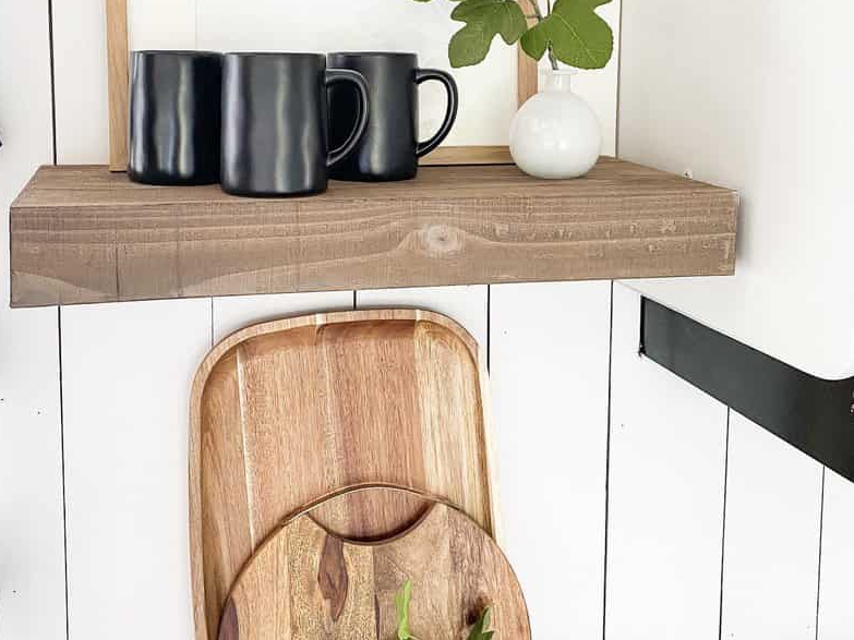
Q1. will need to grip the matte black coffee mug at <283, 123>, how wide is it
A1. roughly 4 in

